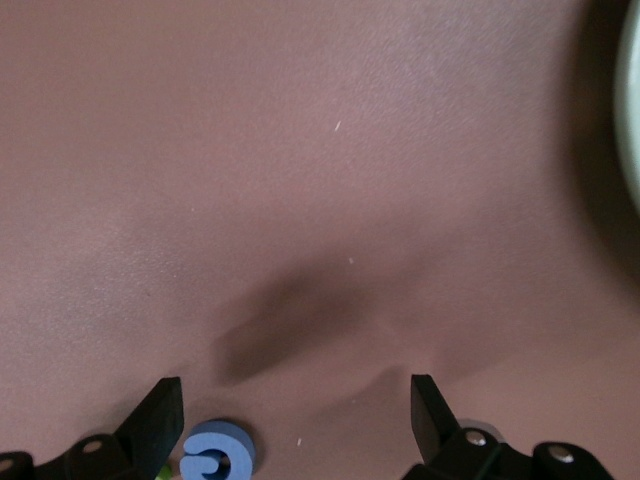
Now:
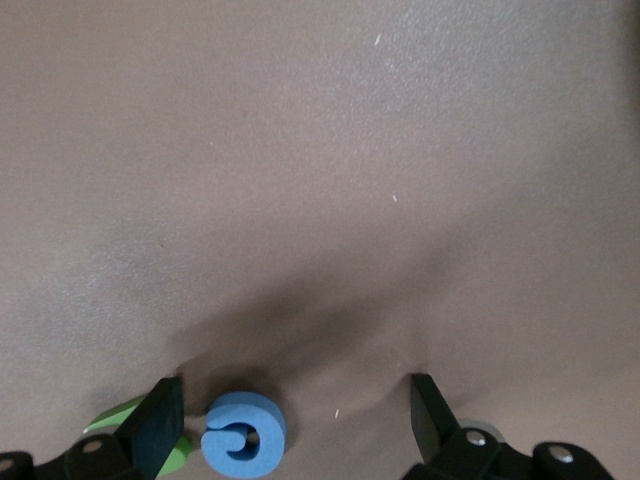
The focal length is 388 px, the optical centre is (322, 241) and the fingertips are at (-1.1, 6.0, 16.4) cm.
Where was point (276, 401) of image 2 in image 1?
[248, 429]
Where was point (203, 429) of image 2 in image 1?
[181, 454]
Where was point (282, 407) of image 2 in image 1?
[252, 434]
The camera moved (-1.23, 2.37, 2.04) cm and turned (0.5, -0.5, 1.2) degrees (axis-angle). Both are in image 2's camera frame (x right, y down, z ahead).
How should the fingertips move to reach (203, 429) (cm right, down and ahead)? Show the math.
Same point in image 1: (181, 454)
Lens distortion: small
With the camera's turn undone = (181, 454) rotated by (-0.5, 0.5, -1.2) degrees = (189, 461)
Shift in y = 461 - 429 = 32 px
Pixels from centre = 461 - 241 = 220 px
Depth = (focal length · move down - pixels from centre · move ahead) / shift = (388 · 2.37 - 220 · 2.04) / 32 = (919.56 - 448.8) / 32 = 470.76 / 32 = 14.7 cm
Right of the camera = (x - centre x) · depth / focal length = (203 - 322) · 14.7 / 388 = -4.5 cm
Down from the camera = (y - centre y) · depth / focal length = (429 - 241) · 14.7 / 388 = 7.1 cm
Offset = (right, down, depth) - fingertips = (-4.5, 7.1, 14.7) - (-1.1, 6.0, 16.4) = (-3.4, 1.1, -1.7) cm
Between the fingers? maybe
